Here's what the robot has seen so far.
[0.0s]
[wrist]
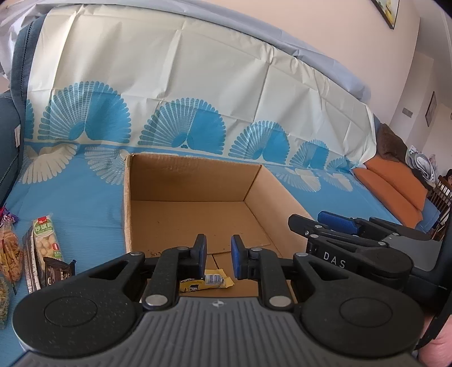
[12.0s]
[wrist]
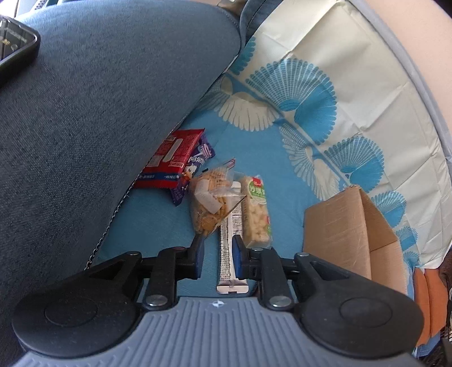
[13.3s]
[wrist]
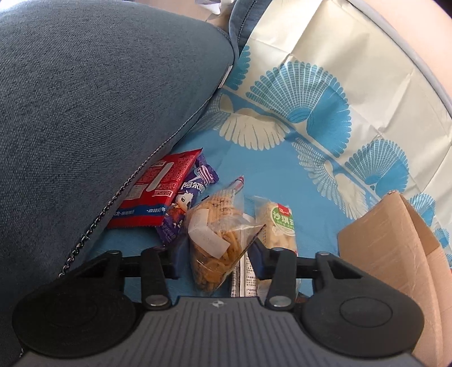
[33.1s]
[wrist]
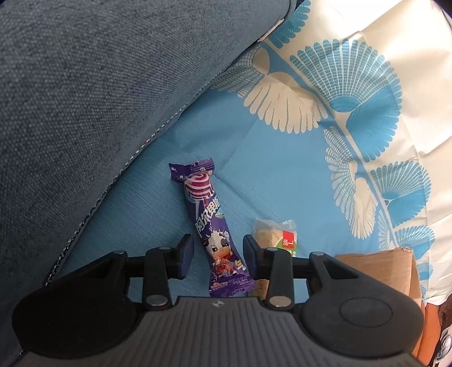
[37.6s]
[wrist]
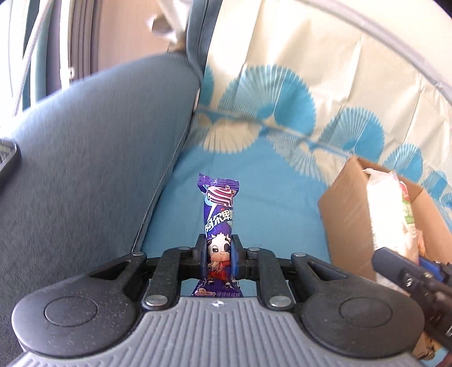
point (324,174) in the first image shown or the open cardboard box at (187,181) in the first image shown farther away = point (324,174) in the first image shown
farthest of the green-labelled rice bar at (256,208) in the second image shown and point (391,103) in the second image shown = point (391,103) in the second image shown
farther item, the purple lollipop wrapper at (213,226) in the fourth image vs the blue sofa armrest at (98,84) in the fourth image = purple lollipop wrapper
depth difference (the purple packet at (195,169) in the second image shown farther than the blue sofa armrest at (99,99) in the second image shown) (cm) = 19
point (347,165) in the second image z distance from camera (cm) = 56
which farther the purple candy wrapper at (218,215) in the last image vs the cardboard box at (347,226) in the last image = cardboard box
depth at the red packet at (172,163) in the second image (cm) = 26
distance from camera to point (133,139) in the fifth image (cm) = 19
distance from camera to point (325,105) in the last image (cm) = 50
